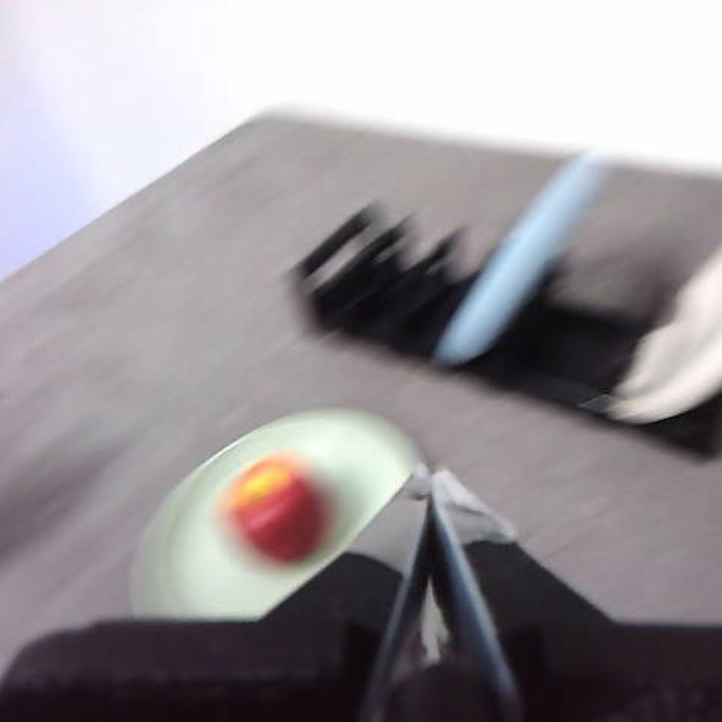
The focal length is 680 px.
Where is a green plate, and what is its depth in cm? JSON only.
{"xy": [194, 570], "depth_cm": 50.7}
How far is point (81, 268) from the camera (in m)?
0.834
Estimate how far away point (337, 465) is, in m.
0.558
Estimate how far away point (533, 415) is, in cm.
56.8
